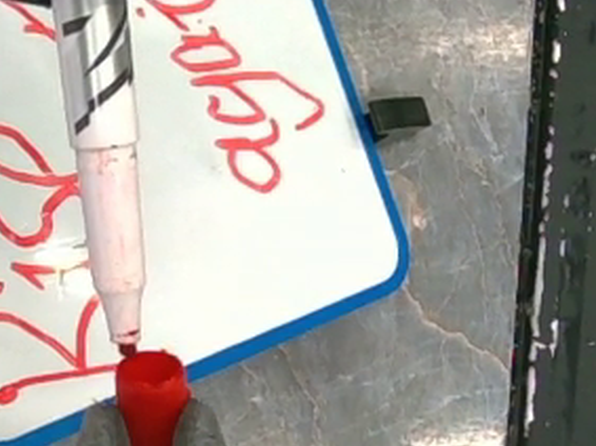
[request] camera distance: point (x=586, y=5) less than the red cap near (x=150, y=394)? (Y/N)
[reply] N
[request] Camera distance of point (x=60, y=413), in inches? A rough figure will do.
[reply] 10 inches
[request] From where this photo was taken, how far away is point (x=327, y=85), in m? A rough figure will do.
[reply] 0.38 meters
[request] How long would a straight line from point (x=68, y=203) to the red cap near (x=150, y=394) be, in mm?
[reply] 167 millimeters
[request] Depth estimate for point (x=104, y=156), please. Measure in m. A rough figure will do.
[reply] 0.12 meters
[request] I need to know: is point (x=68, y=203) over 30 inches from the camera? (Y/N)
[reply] N
